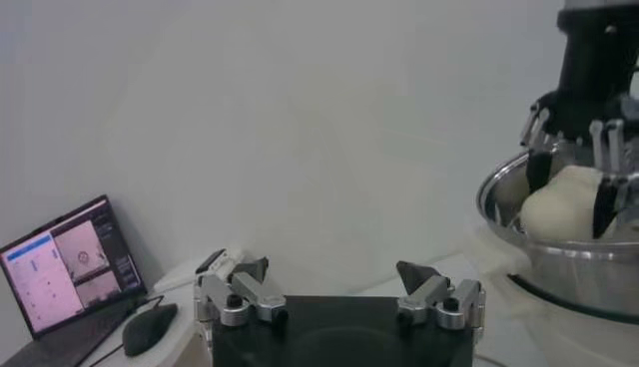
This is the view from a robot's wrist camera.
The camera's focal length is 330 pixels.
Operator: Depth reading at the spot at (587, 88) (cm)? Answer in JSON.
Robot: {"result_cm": 26.7}
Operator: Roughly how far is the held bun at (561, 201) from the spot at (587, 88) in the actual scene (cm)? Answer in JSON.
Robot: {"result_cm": 10.6}
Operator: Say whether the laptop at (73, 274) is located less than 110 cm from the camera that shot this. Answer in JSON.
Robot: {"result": true}
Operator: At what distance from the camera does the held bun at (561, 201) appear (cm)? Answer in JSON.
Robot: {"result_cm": 31.1}
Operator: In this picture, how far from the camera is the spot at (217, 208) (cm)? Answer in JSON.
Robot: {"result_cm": 74.7}
